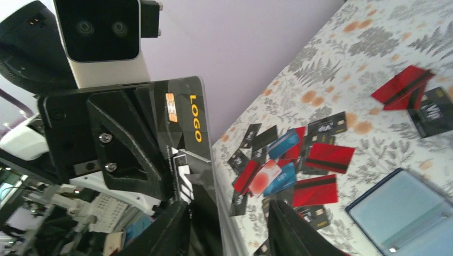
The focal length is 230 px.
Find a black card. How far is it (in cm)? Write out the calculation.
Location: (254, 128)
Opposite edges: (244, 148), (256, 123)
Span in pixels = sqrt((256 - 244)^2 + (148 - 123)^2) = 28 px
Actual span ≈ 8.1 cm
Depth = focal length * actual span / span in pixels = 230 * 8.1 / 28 = 66.5 cm
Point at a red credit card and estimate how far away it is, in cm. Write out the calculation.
Location: (315, 190)
Opposite edges: (293, 194), (336, 188)
Span in pixels = sqrt((336 - 293)^2 + (194 - 188)^2) = 43 px
Actual span ≈ 8.1 cm
Depth = focal length * actual span / span in pixels = 230 * 8.1 / 43 = 43.3 cm
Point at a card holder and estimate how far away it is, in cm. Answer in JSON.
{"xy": [401, 213], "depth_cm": 28.8}
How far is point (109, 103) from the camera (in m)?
0.133
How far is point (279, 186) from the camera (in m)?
0.483
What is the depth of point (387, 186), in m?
0.317
